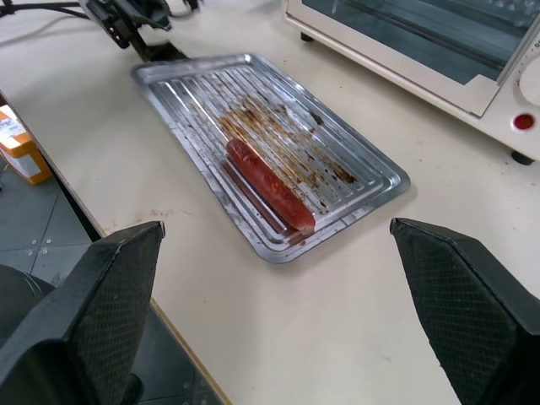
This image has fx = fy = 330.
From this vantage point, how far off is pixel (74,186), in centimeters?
26.4 centimeters.

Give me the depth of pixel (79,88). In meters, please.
0.357 meters.

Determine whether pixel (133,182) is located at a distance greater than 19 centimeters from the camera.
Yes.

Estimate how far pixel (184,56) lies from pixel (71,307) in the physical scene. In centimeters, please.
37.2 centimeters.

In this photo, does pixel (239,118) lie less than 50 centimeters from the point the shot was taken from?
Yes.

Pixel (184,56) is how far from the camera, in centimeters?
37.7 centimeters.

